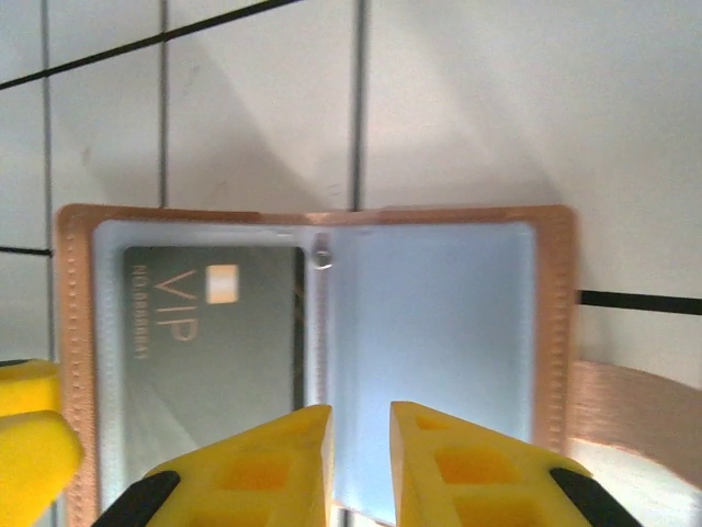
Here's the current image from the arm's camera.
Depth of the spot at pixel (661,99) from the viewer? -> 10.4 centimetres, roughly.
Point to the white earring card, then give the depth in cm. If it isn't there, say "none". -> none
please estimate depth for the spot at pixel (159,119) -> It's about 19.4 centimetres away.
Can you tell if the grey VIP credit card is more than 30 centimetres away from the camera? Reply YES or NO. If it isn't there, say "none". -> NO
